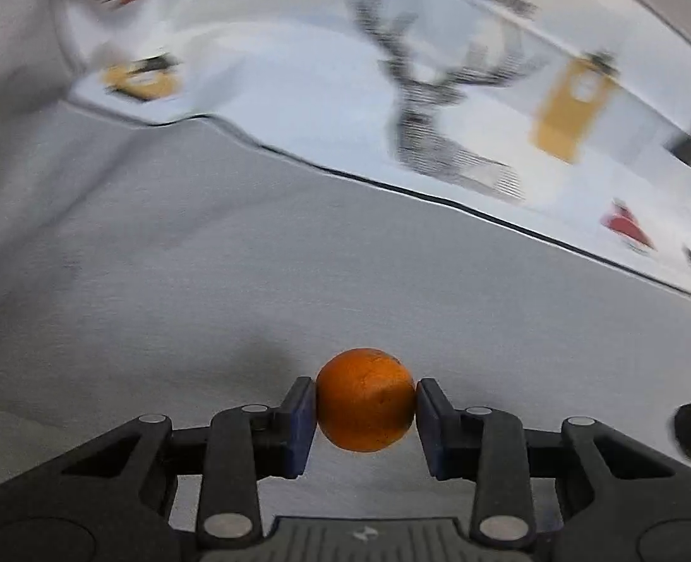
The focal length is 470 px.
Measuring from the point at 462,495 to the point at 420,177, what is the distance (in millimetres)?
232

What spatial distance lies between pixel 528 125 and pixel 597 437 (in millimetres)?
417

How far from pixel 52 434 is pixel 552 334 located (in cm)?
32.3

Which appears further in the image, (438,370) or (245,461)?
(438,370)

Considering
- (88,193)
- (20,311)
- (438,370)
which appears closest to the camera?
(20,311)

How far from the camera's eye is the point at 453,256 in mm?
323

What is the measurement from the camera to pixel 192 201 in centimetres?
26.0

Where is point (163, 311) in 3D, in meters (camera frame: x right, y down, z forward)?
(-0.091, 0.016, 0.224)

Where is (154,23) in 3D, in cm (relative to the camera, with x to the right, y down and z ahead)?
(-16.6, -21.9, 33.5)

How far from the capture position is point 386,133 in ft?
1.212

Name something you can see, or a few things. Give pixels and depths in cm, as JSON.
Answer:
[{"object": "small orange fruit", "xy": [366, 399], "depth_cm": 14.3}, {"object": "white printed cloth", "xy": [444, 61], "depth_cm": 39.7}]

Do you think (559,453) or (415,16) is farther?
(415,16)

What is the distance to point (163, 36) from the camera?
343 millimetres

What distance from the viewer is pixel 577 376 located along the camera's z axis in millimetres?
311

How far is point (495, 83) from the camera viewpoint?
1.341 ft

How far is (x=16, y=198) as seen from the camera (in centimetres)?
22.4

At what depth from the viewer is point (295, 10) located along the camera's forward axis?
1.168 feet

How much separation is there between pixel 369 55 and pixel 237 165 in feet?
0.612
